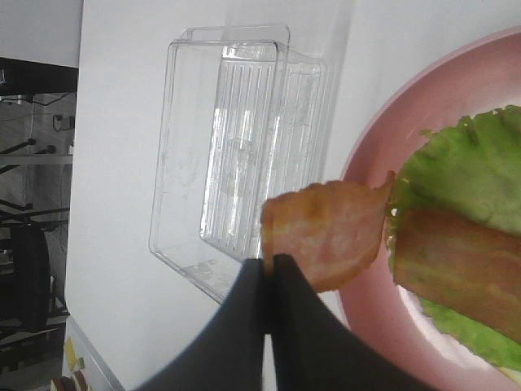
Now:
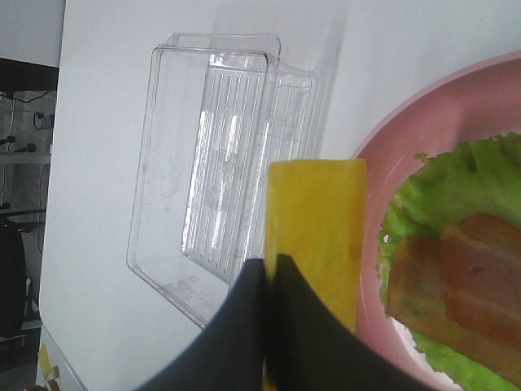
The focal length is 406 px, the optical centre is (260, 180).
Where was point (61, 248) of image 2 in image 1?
[85, 240]
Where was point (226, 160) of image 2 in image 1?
[241, 147]
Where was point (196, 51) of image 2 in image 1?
[210, 44]
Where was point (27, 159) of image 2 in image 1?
[47, 160]
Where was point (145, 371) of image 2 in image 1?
[168, 353]
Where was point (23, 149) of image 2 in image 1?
[43, 151]
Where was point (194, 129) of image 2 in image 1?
[209, 120]
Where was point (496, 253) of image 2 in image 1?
[497, 219]
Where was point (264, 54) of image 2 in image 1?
[275, 43]
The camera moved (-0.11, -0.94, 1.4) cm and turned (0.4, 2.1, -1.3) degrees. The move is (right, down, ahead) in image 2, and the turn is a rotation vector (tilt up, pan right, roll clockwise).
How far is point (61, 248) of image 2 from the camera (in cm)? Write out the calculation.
In image 1: (85, 240)
Lens distortion: small
Corrected for the turn = (85, 240) rotated by (-0.4, -2.1, 1.3) degrees = (65, 240)
Disparity in y = 240 - 248 = -8 px, too small to triangulate
Estimated depth ≈ 58.6 cm
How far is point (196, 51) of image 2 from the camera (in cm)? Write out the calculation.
In image 1: (210, 44)
Lens distortion: small
Corrected for the turn = (210, 44) rotated by (-0.4, -2.1, 1.3) degrees = (198, 45)
Disparity in y = 45 - 51 = -6 px, too small to triangulate
Estimated depth ≈ 29.8 cm
